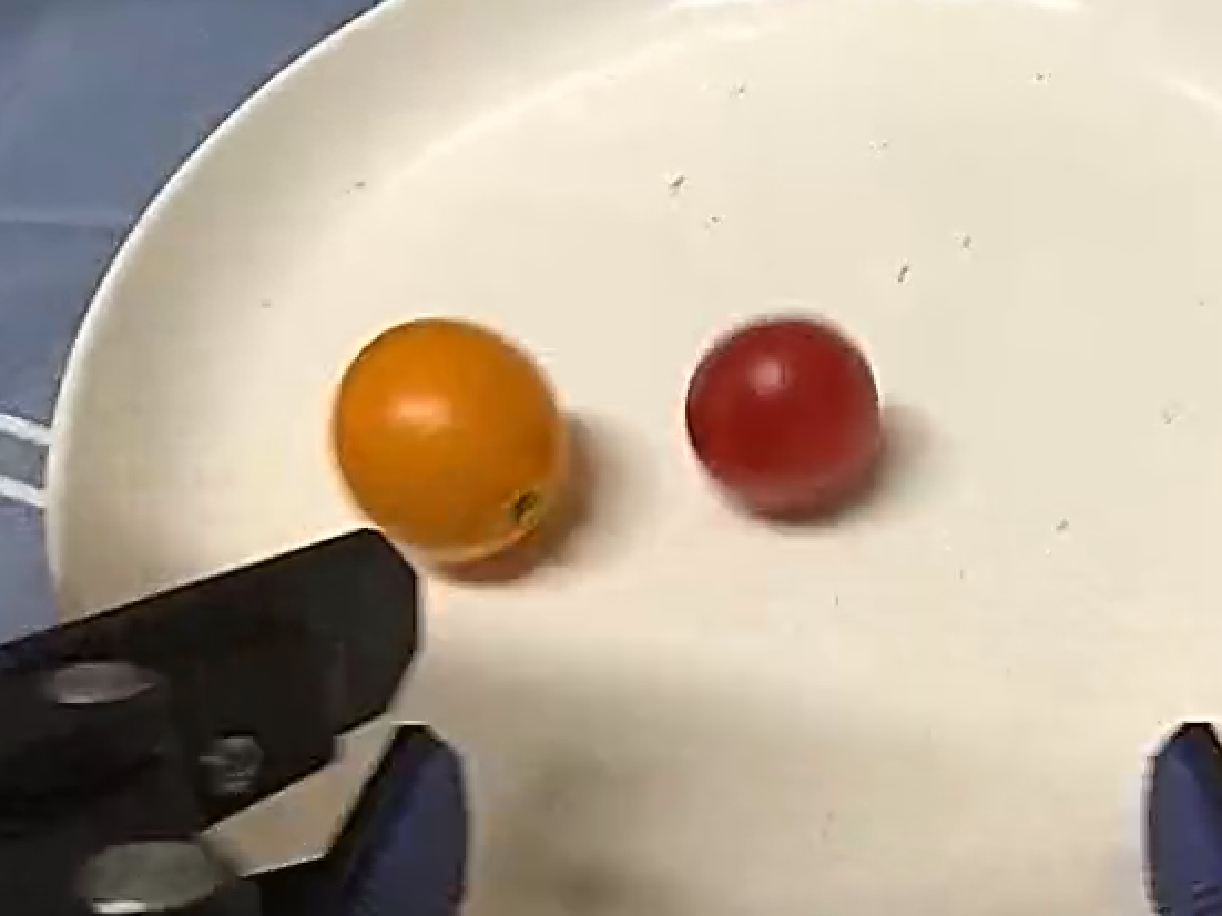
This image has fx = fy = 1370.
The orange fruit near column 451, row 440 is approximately 3.5 centimetres in width.
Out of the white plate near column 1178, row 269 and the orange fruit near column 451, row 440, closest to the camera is the orange fruit.
